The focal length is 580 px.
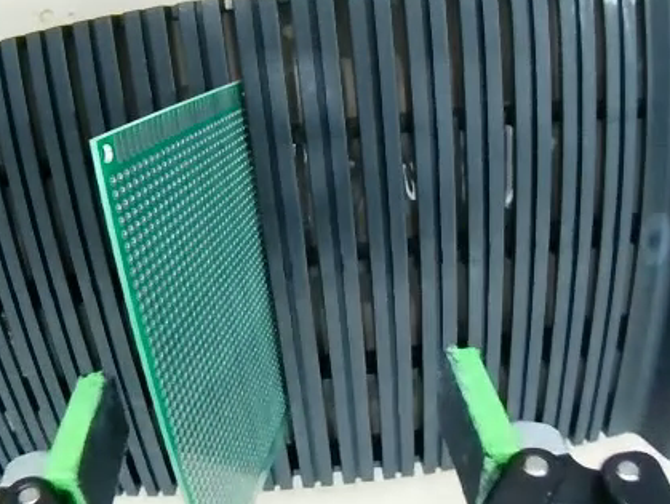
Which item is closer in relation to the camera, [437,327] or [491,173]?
[491,173]

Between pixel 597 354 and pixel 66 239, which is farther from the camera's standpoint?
pixel 597 354

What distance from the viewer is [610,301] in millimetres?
191

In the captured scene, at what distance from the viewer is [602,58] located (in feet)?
0.530

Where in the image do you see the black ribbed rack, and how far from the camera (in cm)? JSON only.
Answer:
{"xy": [469, 149], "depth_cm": 16.8}

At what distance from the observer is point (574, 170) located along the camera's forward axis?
0.171 metres

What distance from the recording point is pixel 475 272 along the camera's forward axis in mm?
183

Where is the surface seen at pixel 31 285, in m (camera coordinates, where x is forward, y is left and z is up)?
(0.180, 0.104, -0.012)

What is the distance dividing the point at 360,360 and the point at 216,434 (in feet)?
0.219

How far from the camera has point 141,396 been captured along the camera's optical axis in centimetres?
19.7

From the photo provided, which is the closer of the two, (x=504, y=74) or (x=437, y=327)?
(x=504, y=74)

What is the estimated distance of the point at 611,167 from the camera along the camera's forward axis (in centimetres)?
17.1

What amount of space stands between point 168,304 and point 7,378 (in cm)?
12.6

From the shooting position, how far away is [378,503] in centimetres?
25.1

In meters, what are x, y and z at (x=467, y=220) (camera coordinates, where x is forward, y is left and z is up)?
(0.177, -0.041, 0.010)

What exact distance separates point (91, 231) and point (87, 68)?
0.051 meters

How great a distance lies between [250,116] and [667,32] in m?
0.134

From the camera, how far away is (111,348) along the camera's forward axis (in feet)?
0.620
